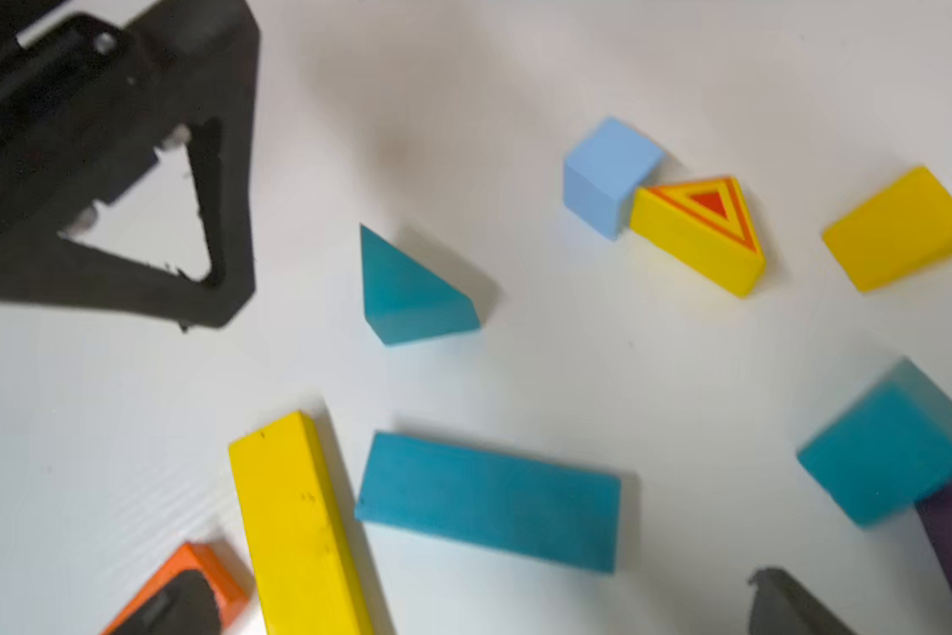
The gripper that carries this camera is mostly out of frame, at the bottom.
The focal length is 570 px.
Is the gripper lined up with the teal bar at x=490, y=499 to within 3 centimeters? Write 1 for yes and 0 for no. -> 0
Distance of the yellow triangle from the gripper fingertips (centimeters)? A rough figure will do. -> about 17 centimeters
How far must the jaws travel forward to reach the level of the pale blue cube (centimeters)? A rough figure will do. -> about 16 centimeters
How should the jaws travel relative to themselves to get to the yellow wedge at x=898, y=225 (centimeters)? A rough figure will do. -> 16 centimeters to the right; 1 centimeter up; 14 centimeters forward
How far does the teal block sit to either side of the jaws (centimeters)? A rough figure will do. -> 13 centimeters to the right
What is the lateral distance, with direction, from the gripper tips to the yellow bar at x=304, y=563 (centimeters)? A rough figure will do. -> 6 centimeters to the left
